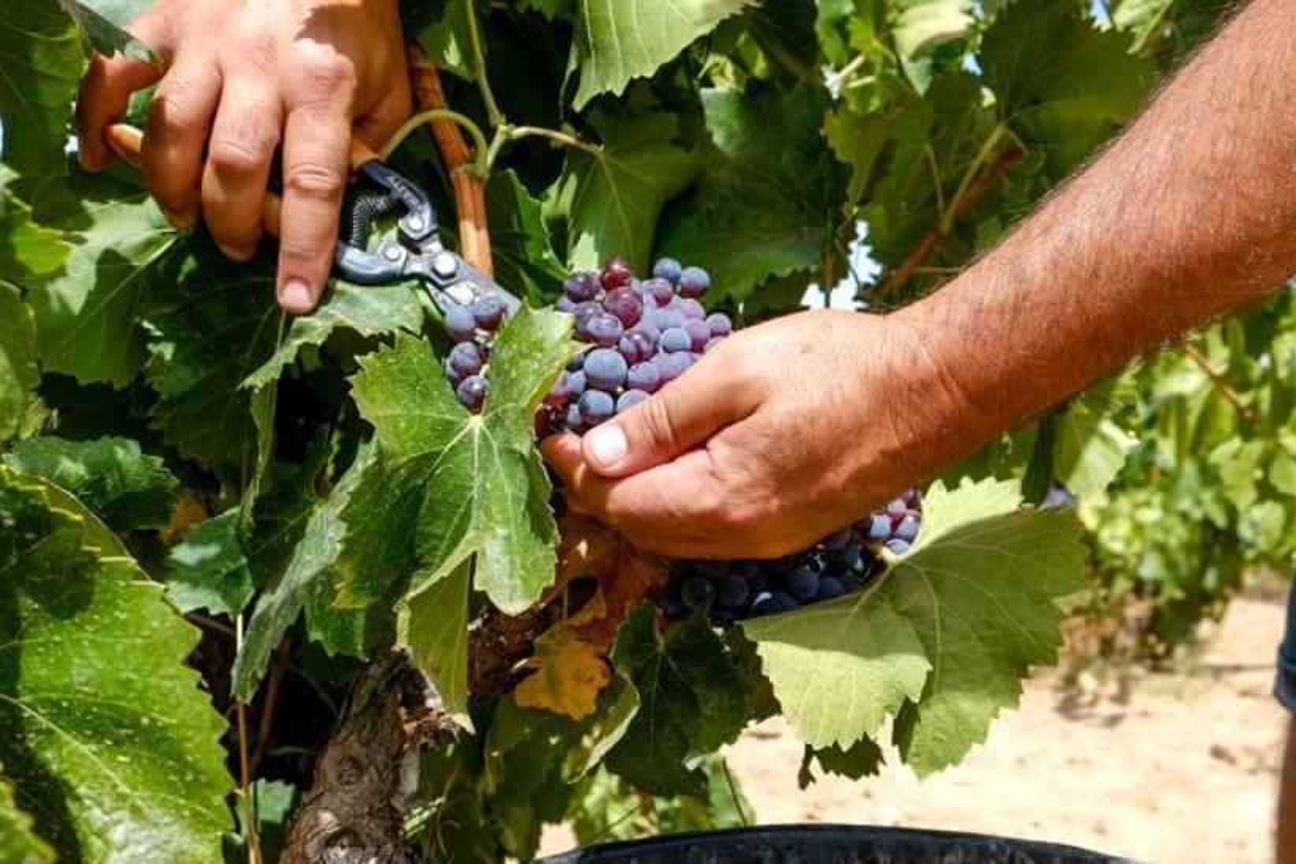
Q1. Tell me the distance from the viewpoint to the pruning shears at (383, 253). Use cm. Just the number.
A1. 112.3

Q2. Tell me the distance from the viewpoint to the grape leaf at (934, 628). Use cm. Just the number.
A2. 111.9

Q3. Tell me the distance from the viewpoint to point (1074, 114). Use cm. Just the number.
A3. 133.3

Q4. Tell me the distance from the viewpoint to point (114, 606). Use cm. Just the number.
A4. 86.5

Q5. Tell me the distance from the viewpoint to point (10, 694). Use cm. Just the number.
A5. 85.9

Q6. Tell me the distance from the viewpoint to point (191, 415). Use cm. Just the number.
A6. 115.1

